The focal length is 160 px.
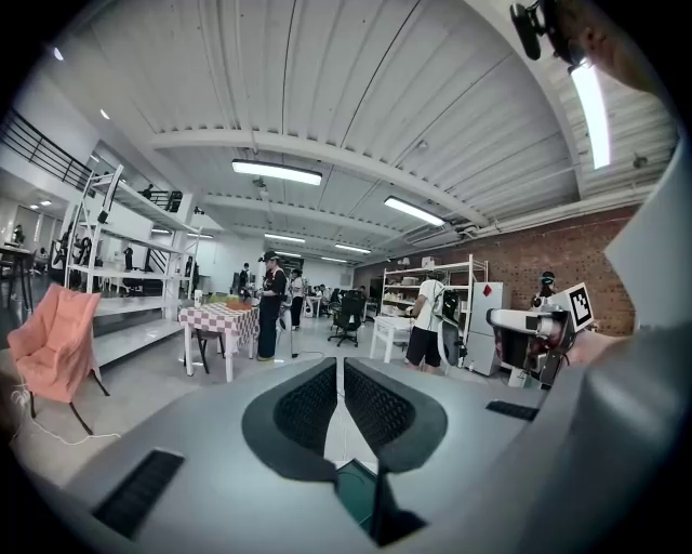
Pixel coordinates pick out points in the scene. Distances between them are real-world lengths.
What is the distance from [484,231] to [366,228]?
2589 mm

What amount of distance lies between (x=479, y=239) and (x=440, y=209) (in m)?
1.133

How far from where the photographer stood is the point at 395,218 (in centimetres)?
349.8

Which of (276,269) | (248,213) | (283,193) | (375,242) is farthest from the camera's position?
(375,242)

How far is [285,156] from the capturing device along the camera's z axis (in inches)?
74.49

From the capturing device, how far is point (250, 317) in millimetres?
1862

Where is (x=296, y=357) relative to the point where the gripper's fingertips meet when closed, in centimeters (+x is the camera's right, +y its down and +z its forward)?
(-72.2, 121.4, 224.8)

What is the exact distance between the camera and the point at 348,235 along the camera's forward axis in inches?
186.53

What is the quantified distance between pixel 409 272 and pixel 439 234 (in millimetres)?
1217

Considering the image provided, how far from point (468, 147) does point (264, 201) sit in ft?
12.123

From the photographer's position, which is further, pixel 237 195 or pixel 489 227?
pixel 237 195

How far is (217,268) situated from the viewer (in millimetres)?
4513

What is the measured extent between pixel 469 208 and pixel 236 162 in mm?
3732

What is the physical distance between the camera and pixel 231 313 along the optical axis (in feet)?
5.123

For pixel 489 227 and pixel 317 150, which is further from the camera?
pixel 489 227

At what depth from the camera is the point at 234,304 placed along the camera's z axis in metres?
1.776

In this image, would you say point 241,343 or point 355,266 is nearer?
point 241,343

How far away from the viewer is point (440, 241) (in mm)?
3717

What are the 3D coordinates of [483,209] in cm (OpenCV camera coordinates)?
(267.2, -127.7, 238.5)

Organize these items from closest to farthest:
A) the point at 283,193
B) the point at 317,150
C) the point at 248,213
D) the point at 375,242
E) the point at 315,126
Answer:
the point at 315,126, the point at 317,150, the point at 283,193, the point at 248,213, the point at 375,242

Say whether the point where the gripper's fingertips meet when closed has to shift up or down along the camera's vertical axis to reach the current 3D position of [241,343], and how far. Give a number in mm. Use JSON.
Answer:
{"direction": "down", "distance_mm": 705}

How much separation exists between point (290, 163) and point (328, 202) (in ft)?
4.072

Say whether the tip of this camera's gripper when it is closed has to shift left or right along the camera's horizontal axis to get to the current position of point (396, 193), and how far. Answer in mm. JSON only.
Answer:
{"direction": "right", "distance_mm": 921}

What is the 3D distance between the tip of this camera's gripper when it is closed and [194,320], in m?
1.934

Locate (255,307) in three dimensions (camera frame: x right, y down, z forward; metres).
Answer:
(-1.207, 0.433, 2.100)

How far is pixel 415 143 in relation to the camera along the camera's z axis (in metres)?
1.465

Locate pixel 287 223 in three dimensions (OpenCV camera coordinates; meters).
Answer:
(-1.561, -1.511, 4.359)
